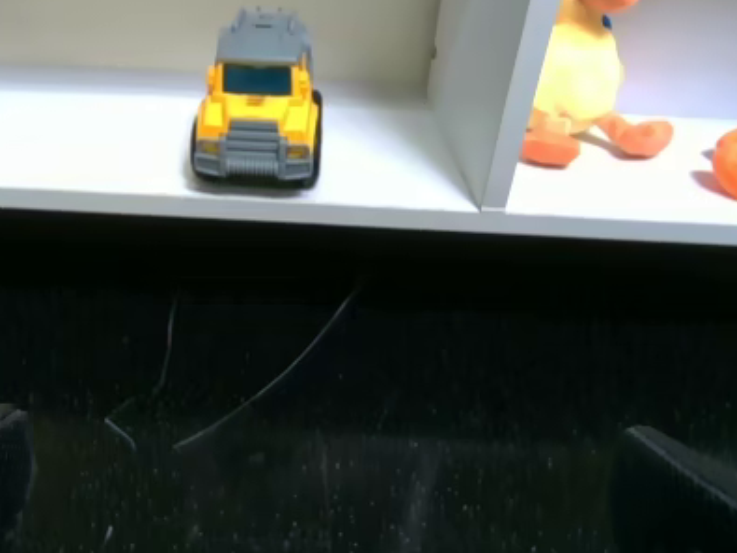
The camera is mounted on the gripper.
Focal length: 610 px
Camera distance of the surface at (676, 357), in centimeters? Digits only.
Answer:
37.5
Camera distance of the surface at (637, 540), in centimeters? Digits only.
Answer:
9.5
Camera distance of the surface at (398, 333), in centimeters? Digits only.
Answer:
36.2
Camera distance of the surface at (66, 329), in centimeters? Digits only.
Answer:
32.7
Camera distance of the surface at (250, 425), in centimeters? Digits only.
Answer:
28.9
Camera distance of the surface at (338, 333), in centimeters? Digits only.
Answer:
35.5
